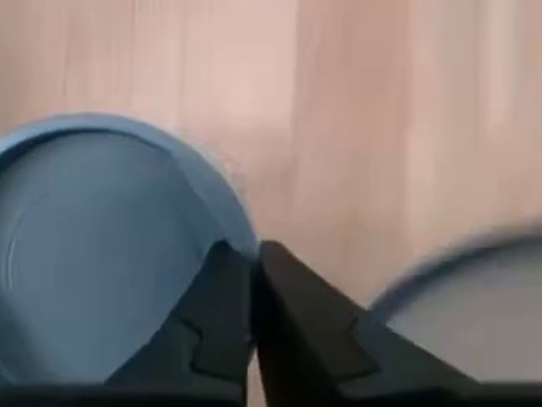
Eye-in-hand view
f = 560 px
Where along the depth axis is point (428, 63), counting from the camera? Around 0.240 m.
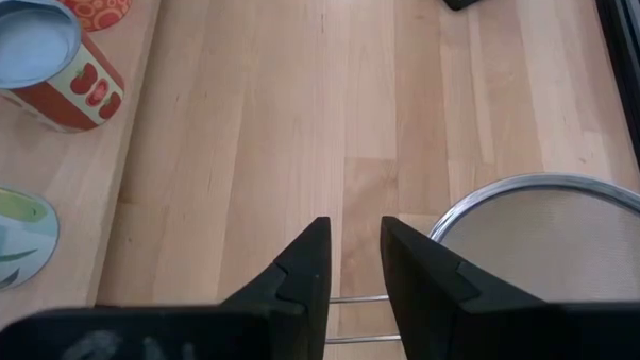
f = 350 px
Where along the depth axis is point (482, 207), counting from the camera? Around 0.244 m.
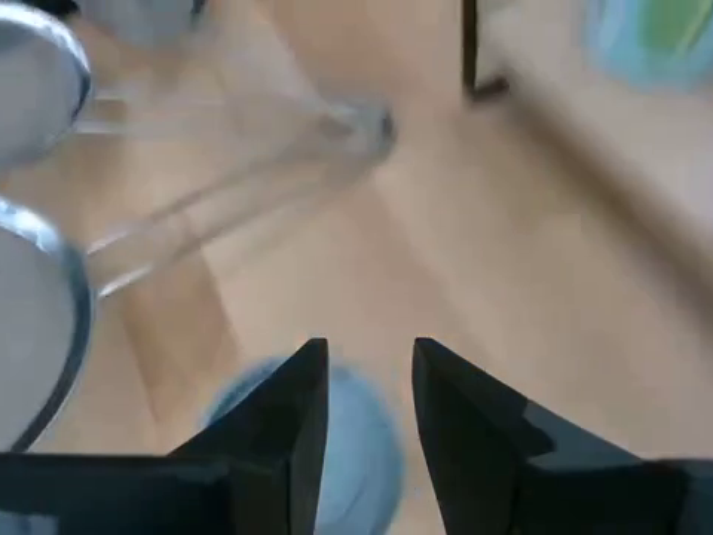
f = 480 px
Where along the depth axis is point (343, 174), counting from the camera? Around 0.250 m.
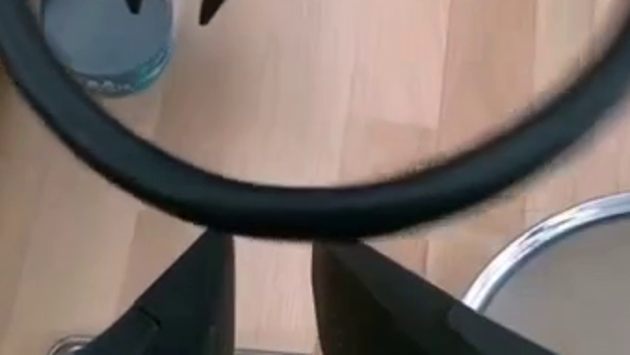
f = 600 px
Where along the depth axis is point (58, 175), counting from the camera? Around 0.274 m.
